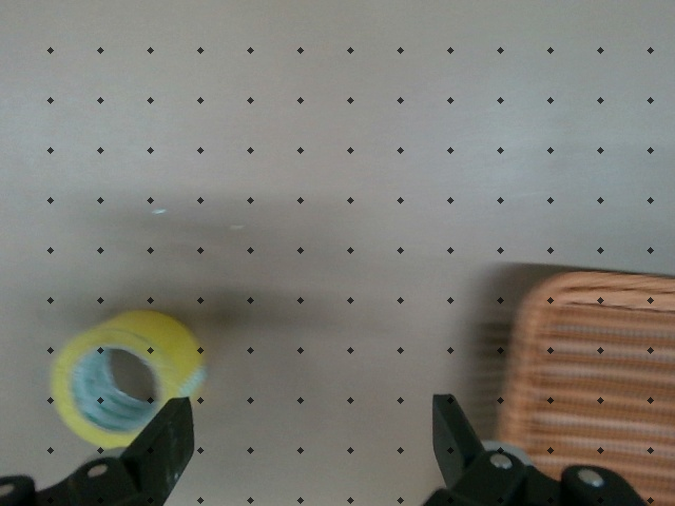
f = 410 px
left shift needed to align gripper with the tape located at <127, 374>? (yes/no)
Yes
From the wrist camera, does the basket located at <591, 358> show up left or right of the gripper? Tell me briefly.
Hmm, right.
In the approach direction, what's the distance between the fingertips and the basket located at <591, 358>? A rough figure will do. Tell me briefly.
158 mm more.
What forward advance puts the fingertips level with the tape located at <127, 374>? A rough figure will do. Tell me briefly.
Still 175 mm.
